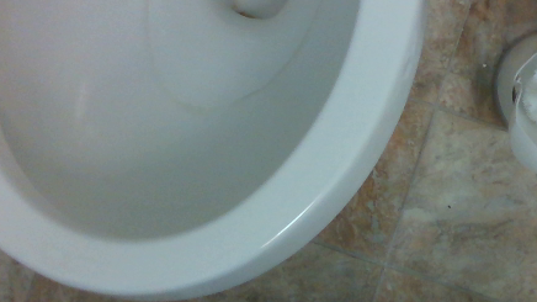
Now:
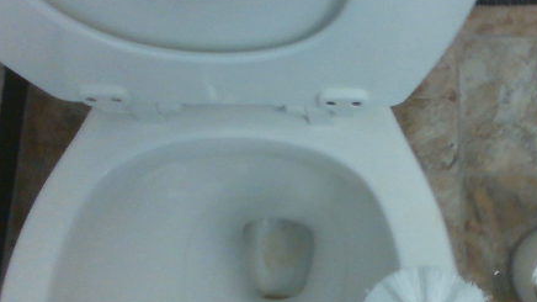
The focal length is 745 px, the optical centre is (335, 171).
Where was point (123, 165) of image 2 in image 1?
out of view
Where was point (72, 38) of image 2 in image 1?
out of view
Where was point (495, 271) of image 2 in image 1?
[483, 64]
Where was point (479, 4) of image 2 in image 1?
out of view
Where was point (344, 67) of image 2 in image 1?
out of view
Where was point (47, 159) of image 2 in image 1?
out of view
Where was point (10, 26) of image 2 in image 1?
out of view
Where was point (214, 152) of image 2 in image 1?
out of view
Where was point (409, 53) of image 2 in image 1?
out of view
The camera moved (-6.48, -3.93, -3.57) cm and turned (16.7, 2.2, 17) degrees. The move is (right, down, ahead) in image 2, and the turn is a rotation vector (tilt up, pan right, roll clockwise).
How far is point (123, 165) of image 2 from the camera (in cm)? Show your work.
In image 1: out of view, so can't triangulate
Depth ~ 62.5 cm
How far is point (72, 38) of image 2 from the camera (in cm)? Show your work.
In image 1: out of view, so can't triangulate
Depth ~ 50.8 cm
